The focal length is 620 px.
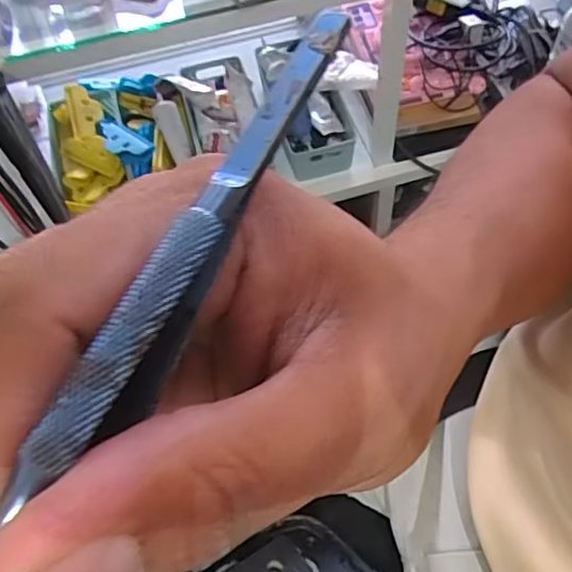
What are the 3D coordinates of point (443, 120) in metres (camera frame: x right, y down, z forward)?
(0.244, -0.256, 0.953)

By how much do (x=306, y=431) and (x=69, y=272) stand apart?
0.148 ft

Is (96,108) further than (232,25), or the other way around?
(96,108)

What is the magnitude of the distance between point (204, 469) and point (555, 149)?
251 mm

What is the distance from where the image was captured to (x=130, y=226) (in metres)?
0.104

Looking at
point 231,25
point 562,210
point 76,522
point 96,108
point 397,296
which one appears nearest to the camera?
point 76,522

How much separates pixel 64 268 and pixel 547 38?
3.693 ft

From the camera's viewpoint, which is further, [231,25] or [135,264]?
[231,25]

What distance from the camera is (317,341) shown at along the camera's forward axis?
0.381ft

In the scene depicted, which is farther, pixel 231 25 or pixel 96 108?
pixel 96 108

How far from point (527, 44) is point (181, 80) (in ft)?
1.890

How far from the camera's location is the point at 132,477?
8.6cm

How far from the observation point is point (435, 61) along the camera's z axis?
95.6 centimetres

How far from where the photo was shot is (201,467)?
91 mm

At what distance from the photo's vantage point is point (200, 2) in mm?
841

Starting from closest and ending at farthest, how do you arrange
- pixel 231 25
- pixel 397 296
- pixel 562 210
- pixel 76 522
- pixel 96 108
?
pixel 76 522 < pixel 397 296 < pixel 562 210 < pixel 231 25 < pixel 96 108

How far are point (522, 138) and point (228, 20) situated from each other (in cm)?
48.7

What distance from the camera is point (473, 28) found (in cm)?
97.6

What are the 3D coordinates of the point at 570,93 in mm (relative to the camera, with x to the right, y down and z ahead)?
(145, -98, 313)

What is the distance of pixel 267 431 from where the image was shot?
0.100 meters

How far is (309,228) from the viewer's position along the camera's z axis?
0.120m

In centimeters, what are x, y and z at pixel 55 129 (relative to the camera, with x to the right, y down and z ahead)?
(-32.4, -22.1, 87.9)

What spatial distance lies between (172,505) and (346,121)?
0.905 m
